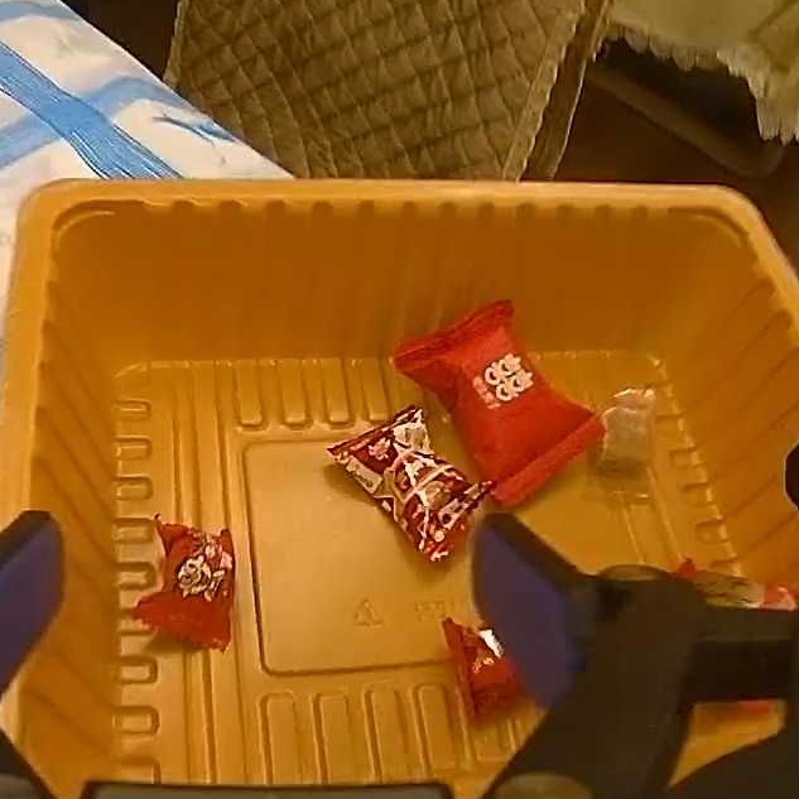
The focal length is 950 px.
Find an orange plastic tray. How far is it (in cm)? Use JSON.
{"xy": [191, 336], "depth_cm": 33.7}
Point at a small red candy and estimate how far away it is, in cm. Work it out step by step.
Location: (520, 427)
Opposite edges: (449, 328), (557, 471)
Apparent size = √((557 - 449)² + (471 - 328)²) = 179 px
Actual size ≈ 6.3 cm
Distance = focal length · actual size / apparent size = 950 · 6.3 / 179 = 33.4 cm
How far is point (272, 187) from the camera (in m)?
0.318
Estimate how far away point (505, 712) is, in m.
0.257
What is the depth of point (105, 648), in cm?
25.8
